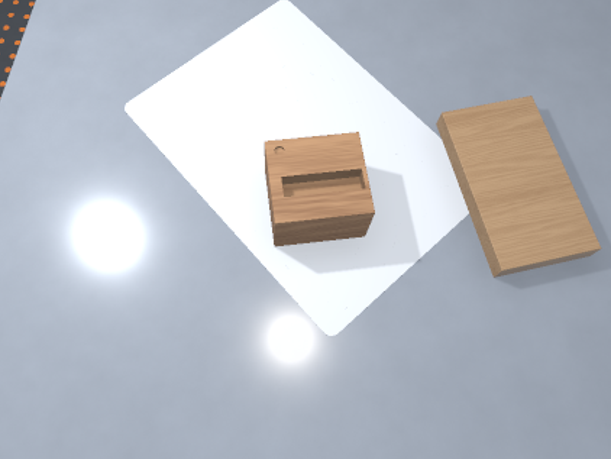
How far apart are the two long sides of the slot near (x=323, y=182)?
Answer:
25 mm
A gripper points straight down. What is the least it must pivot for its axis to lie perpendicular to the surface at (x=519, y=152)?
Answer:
0 deg
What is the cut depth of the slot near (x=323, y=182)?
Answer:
21 mm
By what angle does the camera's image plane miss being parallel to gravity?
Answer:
69 deg
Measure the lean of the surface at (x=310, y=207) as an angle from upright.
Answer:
90 deg
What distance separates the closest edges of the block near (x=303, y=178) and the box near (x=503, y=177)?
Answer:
126 mm
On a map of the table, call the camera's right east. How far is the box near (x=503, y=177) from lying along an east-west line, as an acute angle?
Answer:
77 deg
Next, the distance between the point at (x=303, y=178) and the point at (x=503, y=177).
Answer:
250 mm
